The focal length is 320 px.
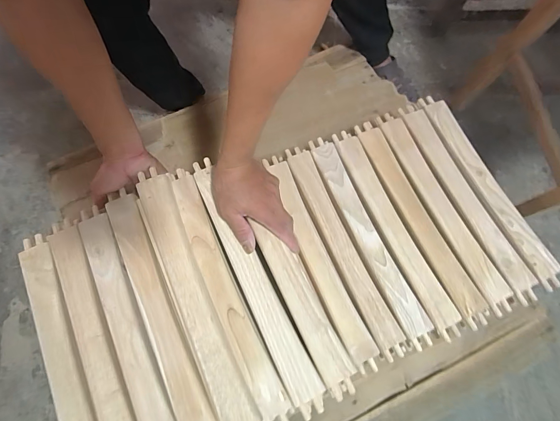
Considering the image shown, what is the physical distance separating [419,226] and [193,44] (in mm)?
876

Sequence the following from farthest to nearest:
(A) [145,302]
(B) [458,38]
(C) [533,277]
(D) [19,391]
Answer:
(B) [458,38] → (D) [19,391] → (C) [533,277] → (A) [145,302]

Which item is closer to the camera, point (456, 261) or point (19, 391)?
point (456, 261)

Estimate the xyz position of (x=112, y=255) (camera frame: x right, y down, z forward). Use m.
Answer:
(-0.261, 0.070, 0.482)

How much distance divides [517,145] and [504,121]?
85mm

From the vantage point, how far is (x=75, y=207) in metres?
0.750

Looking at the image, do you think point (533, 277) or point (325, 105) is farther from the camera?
point (325, 105)

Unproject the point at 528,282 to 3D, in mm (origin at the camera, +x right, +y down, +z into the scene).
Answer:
(411, 120, 570)

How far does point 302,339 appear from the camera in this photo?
457 millimetres

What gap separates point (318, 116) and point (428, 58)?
0.494 metres

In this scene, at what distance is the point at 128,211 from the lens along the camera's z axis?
50.0 cm

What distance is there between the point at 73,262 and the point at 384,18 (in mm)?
870

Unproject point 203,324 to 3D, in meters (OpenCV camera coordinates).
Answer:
(-0.104, 0.153, 0.428)

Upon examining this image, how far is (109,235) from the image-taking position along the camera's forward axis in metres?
0.490

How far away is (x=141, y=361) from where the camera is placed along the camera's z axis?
437mm

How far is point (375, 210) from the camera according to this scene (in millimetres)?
597

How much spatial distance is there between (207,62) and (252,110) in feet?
2.388

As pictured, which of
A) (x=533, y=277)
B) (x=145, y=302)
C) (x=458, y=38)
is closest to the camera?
(x=145, y=302)

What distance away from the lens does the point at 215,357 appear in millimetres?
416

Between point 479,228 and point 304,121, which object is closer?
point 479,228

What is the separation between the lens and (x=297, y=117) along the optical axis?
2.816ft

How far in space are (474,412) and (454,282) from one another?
1.326 ft

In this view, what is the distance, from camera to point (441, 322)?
0.547 meters
